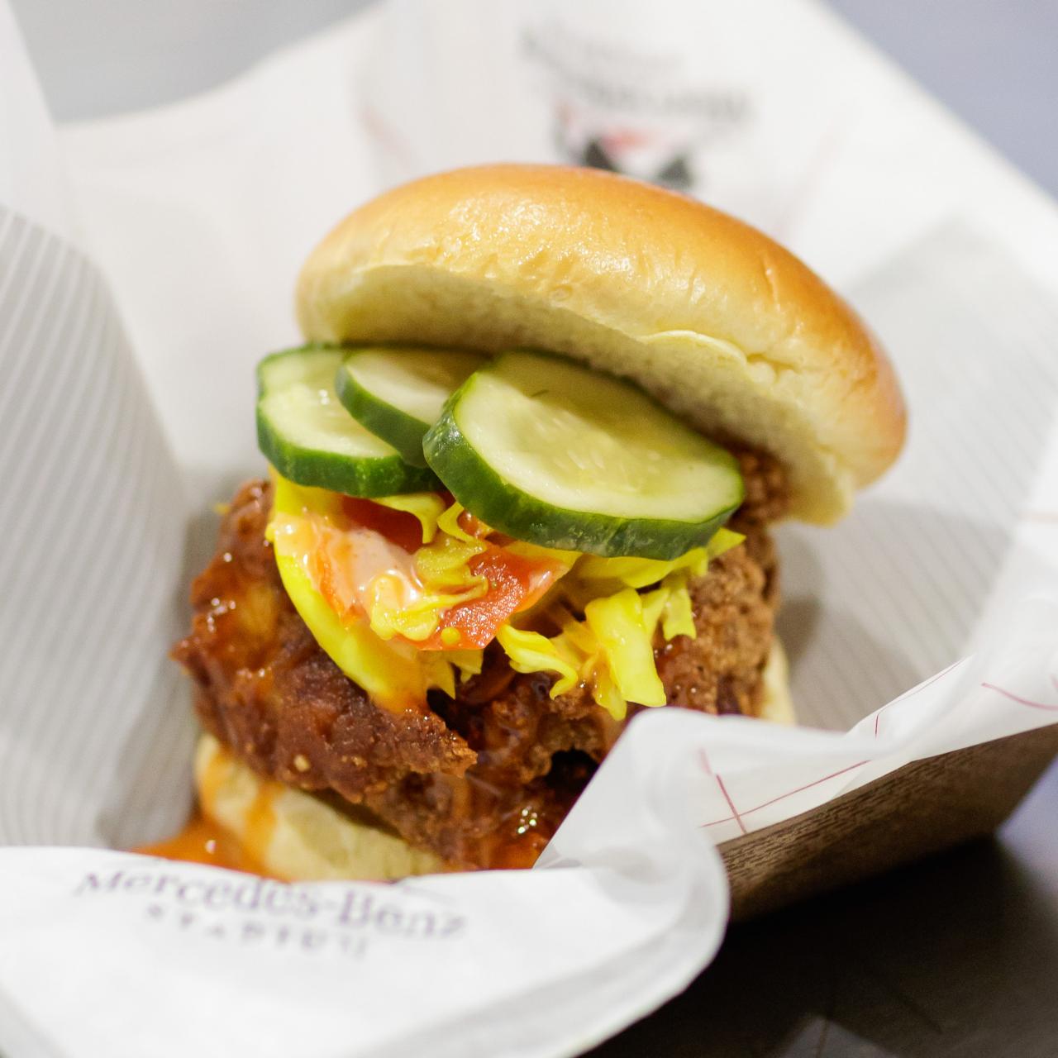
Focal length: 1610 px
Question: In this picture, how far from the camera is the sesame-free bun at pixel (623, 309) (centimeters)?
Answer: That's 25.2 centimeters.

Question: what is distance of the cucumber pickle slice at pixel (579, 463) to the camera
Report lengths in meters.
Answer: 0.258 meters or so.

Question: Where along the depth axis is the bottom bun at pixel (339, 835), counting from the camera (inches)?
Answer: About 11.5 inches.

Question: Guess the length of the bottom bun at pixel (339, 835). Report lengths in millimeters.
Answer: That's around 105 millimeters.

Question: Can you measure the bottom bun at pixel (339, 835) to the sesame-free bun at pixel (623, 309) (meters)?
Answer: approx 0.109 meters

